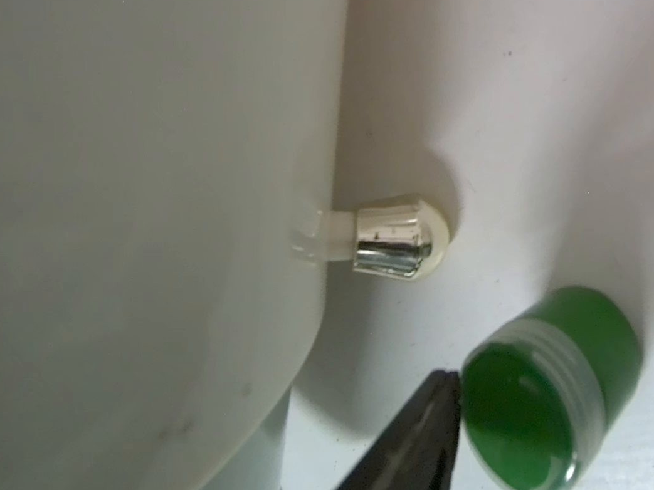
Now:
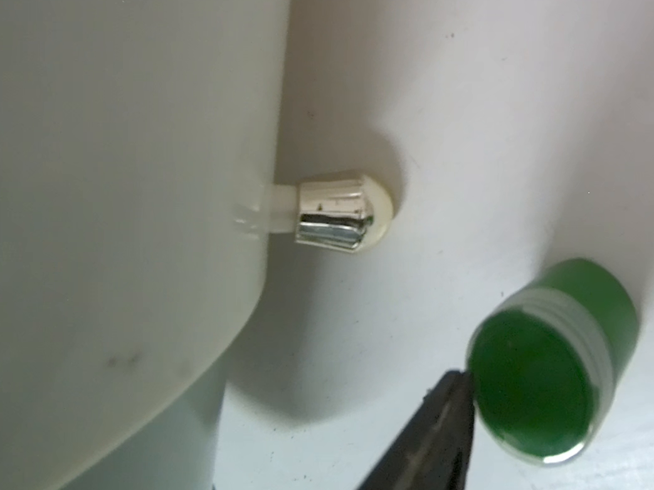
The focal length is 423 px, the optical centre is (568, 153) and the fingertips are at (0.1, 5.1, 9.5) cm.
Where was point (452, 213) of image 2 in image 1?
[510, 244]
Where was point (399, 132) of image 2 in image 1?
[455, 155]
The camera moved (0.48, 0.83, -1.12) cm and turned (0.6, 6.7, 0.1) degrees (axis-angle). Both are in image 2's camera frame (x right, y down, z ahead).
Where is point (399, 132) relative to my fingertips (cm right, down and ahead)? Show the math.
In image 1: (455, 155)
Lens distortion: small
With the camera's turn undone = (455, 155) rotated by (-0.6, -6.7, -0.1) degrees = (400, 160)
Disparity in y = 160 − 132 = 28 px
Pixels from centre = 160 − 153 = 7 px
Depth = (focal length × move down − pixels from centre × move ahead) / disparity = (423 × 0.83 − 7 × (-1.12)) / 28 = (351.09 − (-7.84)) / 28 = 358.93 / 28 = 12.8 cm
Right of the camera = (x − centre x) × depth / focal length = (399 − 568) × 12.8 / 423 = -5.1 cm
Down from the camera = (y − centre y) × depth / focal length = (132 − 153) × 12.8 / 423 = -0.6 cm
From the fingertips = (right, down, depth) − fingertips = (-5.1, -0.6, 12.8) − (0.1, 5.1, 9.5) = (-5.2, -5.7, 3.3) cm
Would the fingertips close on that exact spot? no
